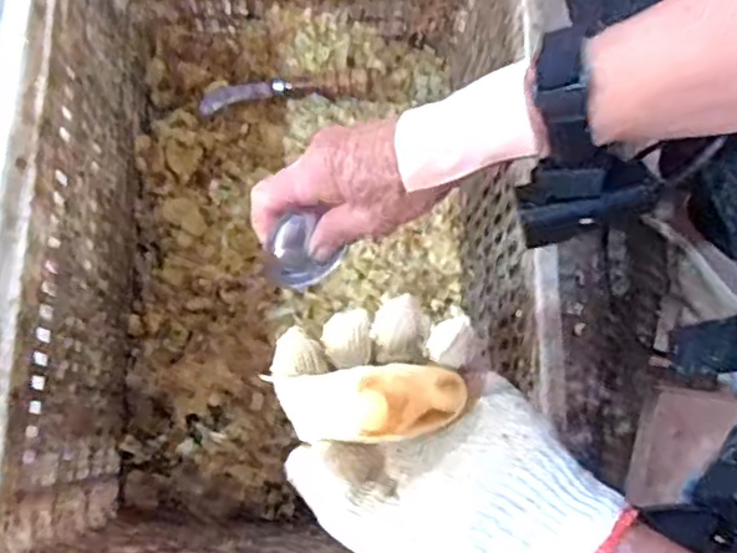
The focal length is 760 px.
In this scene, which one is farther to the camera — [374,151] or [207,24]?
[207,24]

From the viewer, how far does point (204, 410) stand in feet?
2.230

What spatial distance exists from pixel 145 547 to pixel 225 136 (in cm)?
39.4

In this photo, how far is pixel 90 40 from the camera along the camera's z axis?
59.5 cm

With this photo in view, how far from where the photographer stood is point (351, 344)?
35.6 centimetres

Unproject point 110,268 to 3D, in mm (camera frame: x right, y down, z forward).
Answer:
(-223, -7, 640)

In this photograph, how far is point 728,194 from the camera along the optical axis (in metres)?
0.466

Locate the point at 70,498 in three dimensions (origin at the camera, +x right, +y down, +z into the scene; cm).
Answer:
(-22.6, 16.7, 56.4)

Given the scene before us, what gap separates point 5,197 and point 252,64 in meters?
0.343

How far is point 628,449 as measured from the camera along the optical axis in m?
0.717

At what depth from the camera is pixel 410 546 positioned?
31.5cm

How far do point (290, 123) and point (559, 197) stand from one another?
15.76 inches

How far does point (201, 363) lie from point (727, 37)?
0.495 metres

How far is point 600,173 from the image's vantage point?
0.381m

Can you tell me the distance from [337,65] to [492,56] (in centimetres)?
20.1

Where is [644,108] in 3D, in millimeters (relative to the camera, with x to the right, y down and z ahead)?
(130, -80, 365)

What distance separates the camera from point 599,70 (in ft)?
1.185

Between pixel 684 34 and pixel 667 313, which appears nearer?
pixel 684 34

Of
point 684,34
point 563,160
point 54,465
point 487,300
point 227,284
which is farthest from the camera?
point 227,284

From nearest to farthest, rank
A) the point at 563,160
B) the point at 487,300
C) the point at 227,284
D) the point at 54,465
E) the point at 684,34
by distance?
the point at 684,34 → the point at 563,160 → the point at 54,465 → the point at 487,300 → the point at 227,284

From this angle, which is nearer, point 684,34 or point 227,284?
point 684,34

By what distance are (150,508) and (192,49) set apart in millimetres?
449

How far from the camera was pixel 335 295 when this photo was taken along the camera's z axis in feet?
2.316
